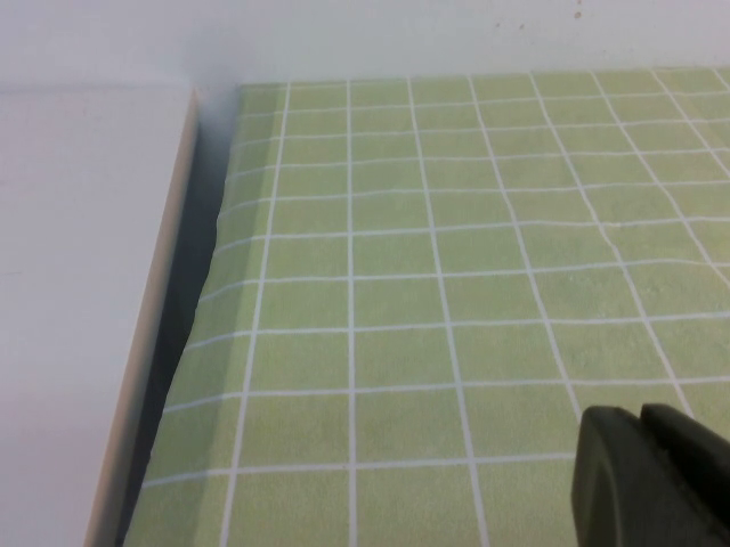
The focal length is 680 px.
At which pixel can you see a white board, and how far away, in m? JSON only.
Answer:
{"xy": [80, 320], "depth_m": 0.369}

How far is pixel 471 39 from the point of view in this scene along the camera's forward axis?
57.5cm

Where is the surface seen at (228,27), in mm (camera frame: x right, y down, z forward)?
(-113, -204, 563)

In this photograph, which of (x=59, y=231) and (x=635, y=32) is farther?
(x=635, y=32)

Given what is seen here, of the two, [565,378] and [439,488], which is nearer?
[439,488]

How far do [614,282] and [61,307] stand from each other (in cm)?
30.2

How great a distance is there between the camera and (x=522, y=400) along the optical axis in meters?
0.309

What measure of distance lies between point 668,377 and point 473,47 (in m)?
0.360

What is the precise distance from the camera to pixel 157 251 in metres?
0.421

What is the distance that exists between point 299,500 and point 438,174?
0.858 ft

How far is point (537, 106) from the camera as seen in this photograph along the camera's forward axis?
1.773 feet

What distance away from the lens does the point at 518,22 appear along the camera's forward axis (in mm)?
567

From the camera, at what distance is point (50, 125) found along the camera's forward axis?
55.5 cm

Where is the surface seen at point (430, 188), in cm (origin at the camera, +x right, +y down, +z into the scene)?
(4.2, -5.8, 45.3)

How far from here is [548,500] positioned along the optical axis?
270 mm

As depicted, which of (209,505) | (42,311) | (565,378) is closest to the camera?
(209,505)

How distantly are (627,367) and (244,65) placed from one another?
0.412 meters

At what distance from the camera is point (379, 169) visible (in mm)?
476
